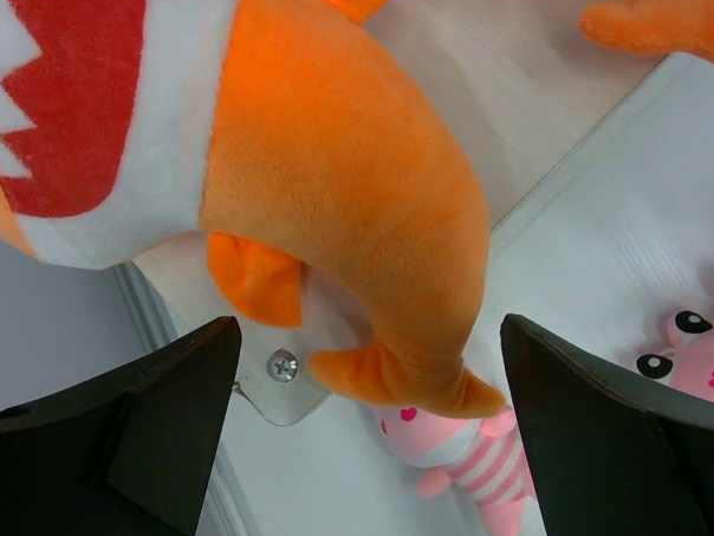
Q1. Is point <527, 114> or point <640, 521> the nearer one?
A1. Point <640, 521>

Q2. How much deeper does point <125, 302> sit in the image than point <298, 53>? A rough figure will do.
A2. 20 inches

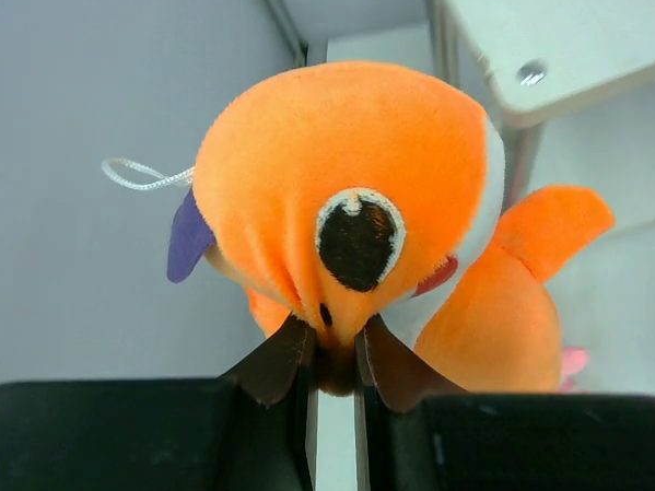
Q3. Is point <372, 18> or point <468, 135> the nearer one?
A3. Point <468, 135>

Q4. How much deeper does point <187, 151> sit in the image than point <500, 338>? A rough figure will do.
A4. 14 inches

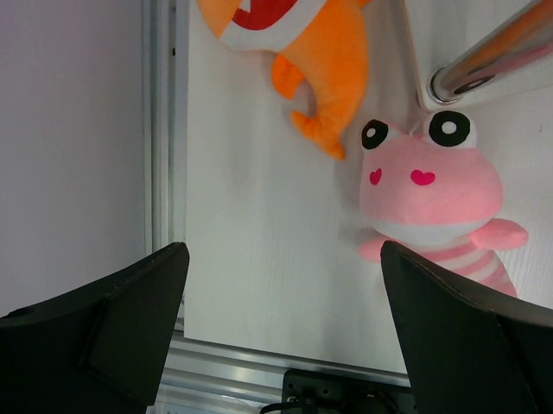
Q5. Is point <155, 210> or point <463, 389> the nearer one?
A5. Point <463, 389>

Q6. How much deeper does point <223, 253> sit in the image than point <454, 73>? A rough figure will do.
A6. 7 inches

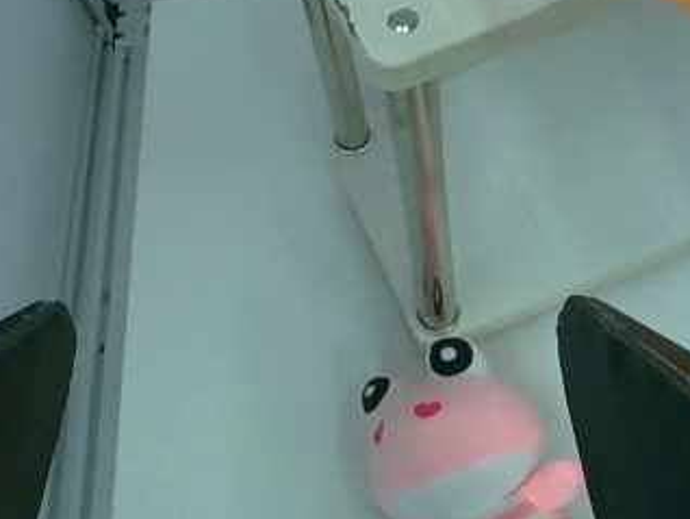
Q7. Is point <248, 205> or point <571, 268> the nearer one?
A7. Point <571, 268>

